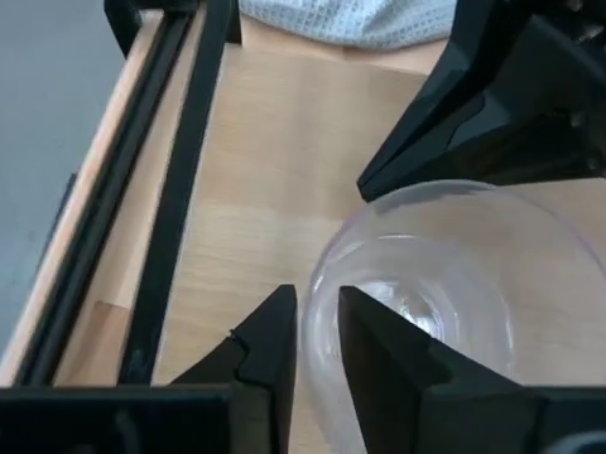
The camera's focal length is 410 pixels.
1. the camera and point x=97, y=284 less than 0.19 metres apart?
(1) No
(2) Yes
1
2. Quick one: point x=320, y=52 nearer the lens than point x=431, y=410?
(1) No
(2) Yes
1
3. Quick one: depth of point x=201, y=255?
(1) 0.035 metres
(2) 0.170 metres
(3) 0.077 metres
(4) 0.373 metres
2
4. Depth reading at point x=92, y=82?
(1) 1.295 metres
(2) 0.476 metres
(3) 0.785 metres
1
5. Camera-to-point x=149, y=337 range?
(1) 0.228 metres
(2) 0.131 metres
2
